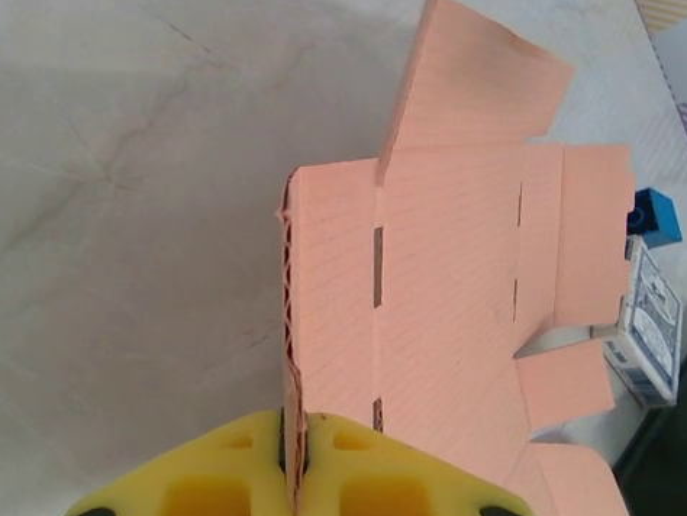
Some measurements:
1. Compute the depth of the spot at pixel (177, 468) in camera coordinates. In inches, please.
Roughly 2.8 in from the viewpoint.
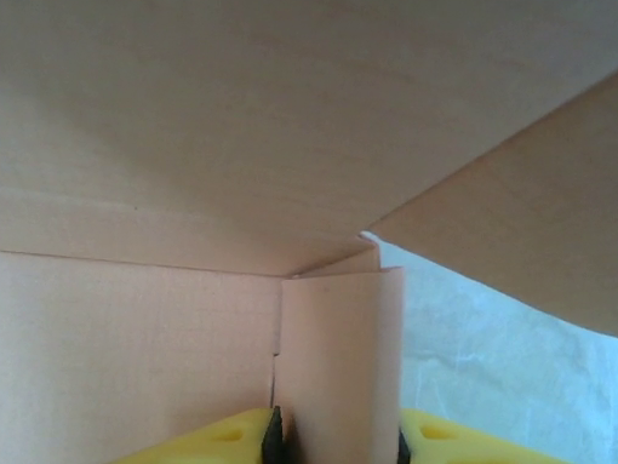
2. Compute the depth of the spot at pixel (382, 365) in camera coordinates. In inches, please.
Roughly 2.7 in from the viewpoint.
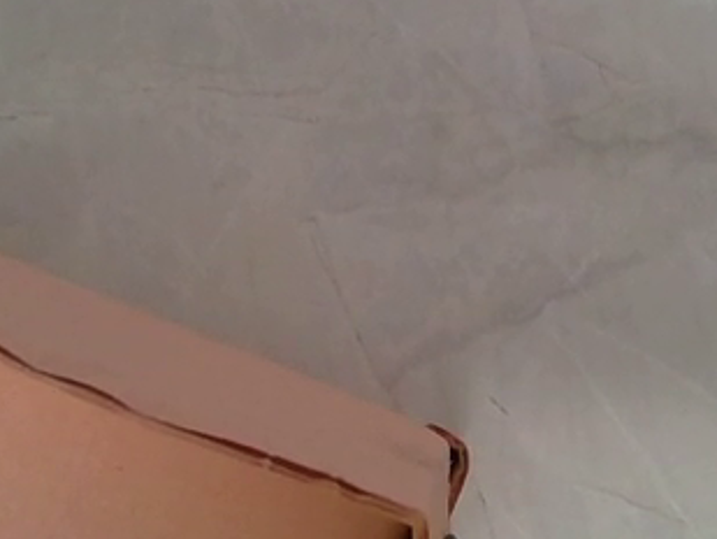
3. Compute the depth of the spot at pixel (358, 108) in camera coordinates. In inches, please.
Roughly 8.5 in from the viewpoint.
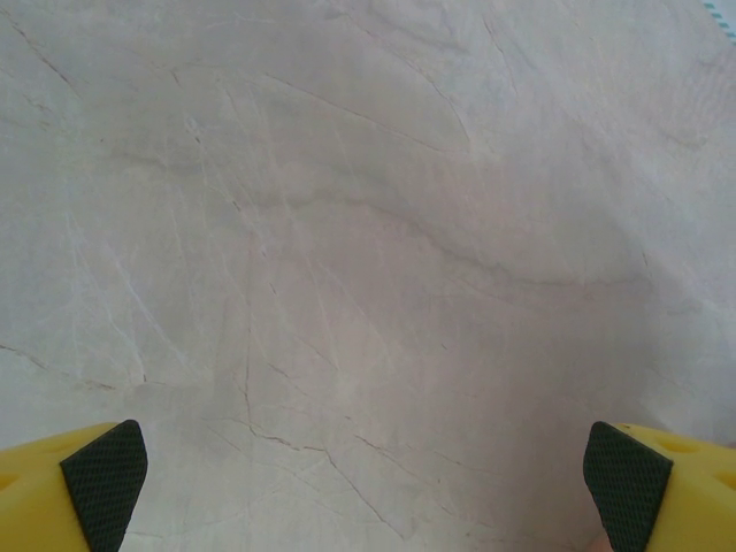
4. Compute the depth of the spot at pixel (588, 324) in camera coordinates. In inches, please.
Roughly 11.1 in from the viewpoint.
